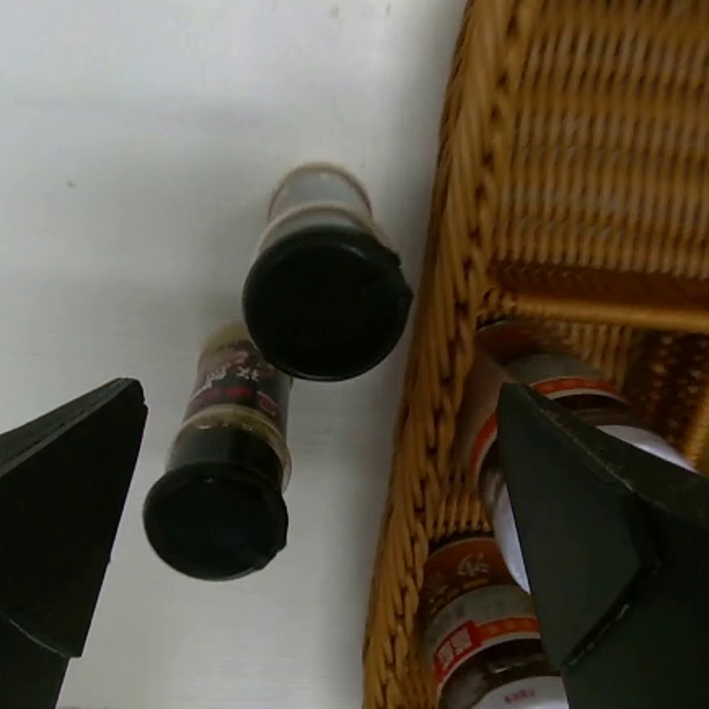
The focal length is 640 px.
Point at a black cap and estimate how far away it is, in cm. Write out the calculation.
Location: (325, 292)
Endpoints: (243, 303), (409, 303)
Size in pixels = 409 - 243 = 166 px
Actual size: about 4.0 cm
Distance = focal length * actual size / size in pixels = 640 * 4.0 / 166 = 15.4 cm
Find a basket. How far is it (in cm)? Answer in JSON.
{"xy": [654, 178], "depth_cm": 24.6}
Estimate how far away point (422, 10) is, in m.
0.225
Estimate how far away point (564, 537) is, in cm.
10.4
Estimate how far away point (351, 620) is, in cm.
33.6
